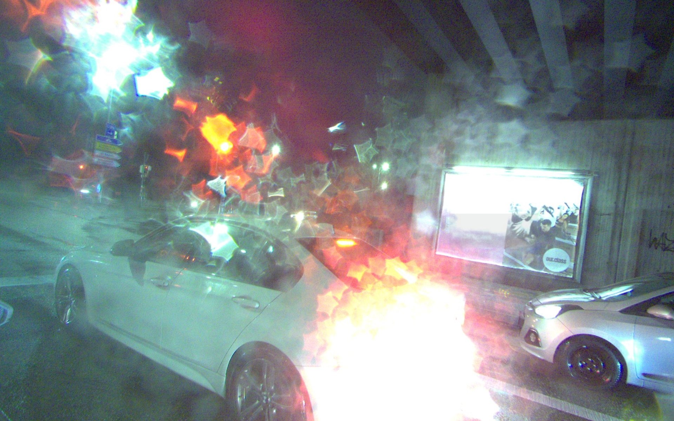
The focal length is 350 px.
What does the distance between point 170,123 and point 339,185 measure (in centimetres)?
3118

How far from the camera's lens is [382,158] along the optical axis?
118 feet

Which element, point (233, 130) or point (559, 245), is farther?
point (233, 130)

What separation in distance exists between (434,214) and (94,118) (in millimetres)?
24460

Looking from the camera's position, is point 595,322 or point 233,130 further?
point 233,130

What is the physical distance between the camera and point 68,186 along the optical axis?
137 ft

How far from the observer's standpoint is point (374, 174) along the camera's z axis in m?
38.5

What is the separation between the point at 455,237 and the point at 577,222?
3.13 metres

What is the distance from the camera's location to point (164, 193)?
4845cm

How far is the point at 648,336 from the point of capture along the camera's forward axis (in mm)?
3681

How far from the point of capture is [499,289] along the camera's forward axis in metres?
9.62

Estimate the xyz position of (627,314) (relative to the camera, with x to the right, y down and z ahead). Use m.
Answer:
(3.19, 1.01, 3.83)

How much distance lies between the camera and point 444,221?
10.7m

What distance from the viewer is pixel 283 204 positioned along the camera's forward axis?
231ft

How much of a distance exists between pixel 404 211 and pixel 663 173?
865 cm

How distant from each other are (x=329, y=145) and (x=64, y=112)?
39290 mm

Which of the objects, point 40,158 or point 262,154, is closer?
point 40,158

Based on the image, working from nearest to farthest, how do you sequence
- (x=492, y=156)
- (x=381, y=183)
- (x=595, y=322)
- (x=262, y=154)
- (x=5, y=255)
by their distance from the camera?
(x=595, y=322), (x=5, y=255), (x=492, y=156), (x=381, y=183), (x=262, y=154)

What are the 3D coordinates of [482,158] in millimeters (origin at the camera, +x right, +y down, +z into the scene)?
(4325, -1777, 10405)

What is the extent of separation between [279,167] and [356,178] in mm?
41437

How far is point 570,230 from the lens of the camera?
360 inches

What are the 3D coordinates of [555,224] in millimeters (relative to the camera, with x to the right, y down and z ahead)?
(5834, 125, 9312)

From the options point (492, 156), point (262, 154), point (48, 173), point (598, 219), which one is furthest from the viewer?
point (262, 154)
